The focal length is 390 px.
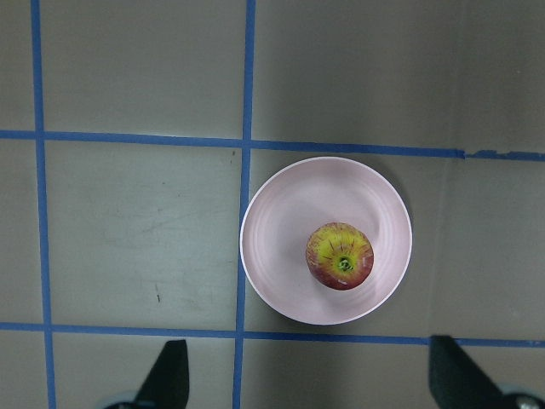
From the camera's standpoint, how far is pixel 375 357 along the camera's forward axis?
1.672 feet

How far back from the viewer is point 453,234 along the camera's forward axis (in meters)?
0.48

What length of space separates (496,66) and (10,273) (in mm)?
635

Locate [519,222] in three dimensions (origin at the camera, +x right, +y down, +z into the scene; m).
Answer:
(0.300, 0.024, 0.484)

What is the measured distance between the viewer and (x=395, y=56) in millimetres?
452

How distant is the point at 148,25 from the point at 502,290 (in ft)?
1.75

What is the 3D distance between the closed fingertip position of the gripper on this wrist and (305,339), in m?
0.36

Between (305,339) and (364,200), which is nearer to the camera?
(364,200)

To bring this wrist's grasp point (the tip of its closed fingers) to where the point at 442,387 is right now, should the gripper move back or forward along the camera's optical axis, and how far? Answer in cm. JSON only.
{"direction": "back", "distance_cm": 2.5}

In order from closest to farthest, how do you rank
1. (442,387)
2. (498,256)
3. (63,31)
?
1. (442,387)
2. (63,31)
3. (498,256)

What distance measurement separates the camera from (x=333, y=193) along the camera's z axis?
472mm

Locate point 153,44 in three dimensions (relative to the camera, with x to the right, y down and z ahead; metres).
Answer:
(-0.139, -0.181, 0.447)

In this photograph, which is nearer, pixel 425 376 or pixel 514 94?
pixel 514 94

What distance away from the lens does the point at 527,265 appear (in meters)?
0.49

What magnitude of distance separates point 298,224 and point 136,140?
21.6 cm

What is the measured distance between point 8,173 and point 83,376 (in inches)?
10.70

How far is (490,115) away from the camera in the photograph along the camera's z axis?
463 millimetres

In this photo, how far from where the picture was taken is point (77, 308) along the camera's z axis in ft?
1.62

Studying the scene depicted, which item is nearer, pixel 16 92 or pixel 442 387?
pixel 442 387

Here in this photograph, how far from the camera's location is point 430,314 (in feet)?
1.65

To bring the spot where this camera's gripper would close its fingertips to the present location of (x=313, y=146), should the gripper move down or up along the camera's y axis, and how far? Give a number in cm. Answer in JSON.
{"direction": "up", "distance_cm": 12.7}

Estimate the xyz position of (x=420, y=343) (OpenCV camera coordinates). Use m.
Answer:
(0.186, 0.181, 0.508)

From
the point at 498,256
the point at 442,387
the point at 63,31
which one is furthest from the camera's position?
the point at 498,256

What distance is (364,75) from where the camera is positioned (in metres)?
0.46

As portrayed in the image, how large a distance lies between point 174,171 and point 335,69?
0.734 feet

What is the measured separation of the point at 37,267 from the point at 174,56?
1.009ft

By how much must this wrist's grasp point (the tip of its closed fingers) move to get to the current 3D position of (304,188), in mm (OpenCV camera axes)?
(22, -76, 309)
